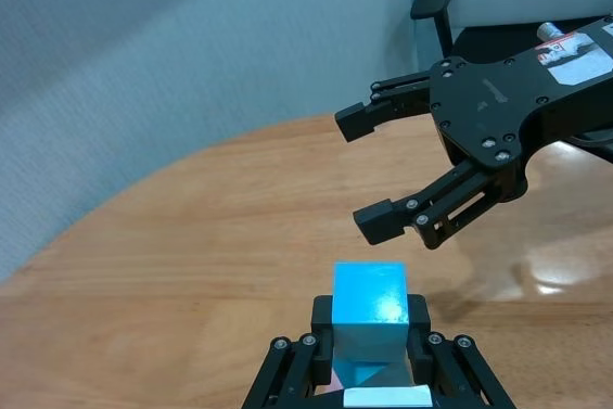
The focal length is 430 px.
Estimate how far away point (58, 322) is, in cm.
33.7
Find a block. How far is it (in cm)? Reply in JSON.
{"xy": [370, 290], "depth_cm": 16.9}
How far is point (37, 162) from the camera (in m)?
0.407
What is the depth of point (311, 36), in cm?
79.4
